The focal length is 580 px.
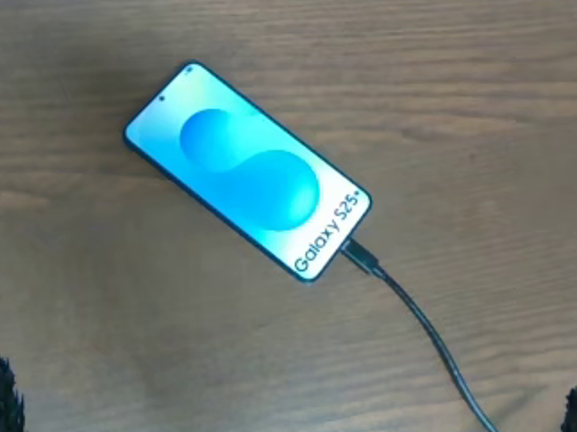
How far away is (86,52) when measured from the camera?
0.390 meters

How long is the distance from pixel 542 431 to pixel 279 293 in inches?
7.42

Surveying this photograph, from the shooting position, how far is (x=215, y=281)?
361mm

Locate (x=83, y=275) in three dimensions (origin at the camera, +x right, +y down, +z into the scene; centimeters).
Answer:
(-12.3, 3.6, 34.9)

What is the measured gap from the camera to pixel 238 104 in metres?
0.387

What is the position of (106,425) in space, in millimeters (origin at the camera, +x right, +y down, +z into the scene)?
(-103, 118, 327)

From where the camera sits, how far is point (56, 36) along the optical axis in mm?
390

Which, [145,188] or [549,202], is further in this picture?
[549,202]

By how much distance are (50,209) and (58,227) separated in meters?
0.012

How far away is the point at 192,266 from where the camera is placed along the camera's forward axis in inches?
14.22

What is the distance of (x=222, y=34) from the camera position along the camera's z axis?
1.351 ft

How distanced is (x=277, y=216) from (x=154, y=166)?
3.38 inches

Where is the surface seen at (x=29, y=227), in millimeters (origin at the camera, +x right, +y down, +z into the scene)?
(-157, 7, 352)

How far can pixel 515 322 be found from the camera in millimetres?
385

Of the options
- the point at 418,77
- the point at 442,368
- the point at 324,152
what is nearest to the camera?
the point at 442,368

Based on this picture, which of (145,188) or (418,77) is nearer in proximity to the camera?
(145,188)

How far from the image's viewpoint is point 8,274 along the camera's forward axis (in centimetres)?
34.2

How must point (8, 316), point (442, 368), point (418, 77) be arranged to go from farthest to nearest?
point (418, 77), point (442, 368), point (8, 316)

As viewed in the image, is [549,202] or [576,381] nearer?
[576,381]

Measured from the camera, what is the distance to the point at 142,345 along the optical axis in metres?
0.343

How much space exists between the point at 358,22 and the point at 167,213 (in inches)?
8.04

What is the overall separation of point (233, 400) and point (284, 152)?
15.9cm

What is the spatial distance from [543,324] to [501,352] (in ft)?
0.126
